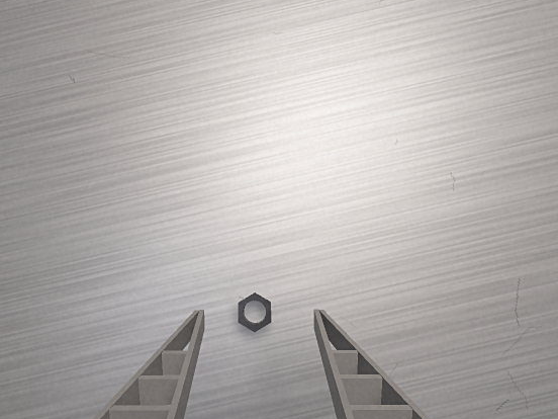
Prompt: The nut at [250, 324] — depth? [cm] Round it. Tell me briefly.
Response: The nut at [250, 324] is at a depth of 16 cm.

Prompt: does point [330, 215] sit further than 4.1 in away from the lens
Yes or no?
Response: yes

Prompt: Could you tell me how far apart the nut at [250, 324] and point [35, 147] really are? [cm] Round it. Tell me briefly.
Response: The nut at [250, 324] and point [35, 147] are 12 cm apart.

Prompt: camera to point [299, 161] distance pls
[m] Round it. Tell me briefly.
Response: The depth of point [299, 161] is 0.18 m.

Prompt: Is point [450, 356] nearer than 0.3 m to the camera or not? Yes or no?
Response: yes

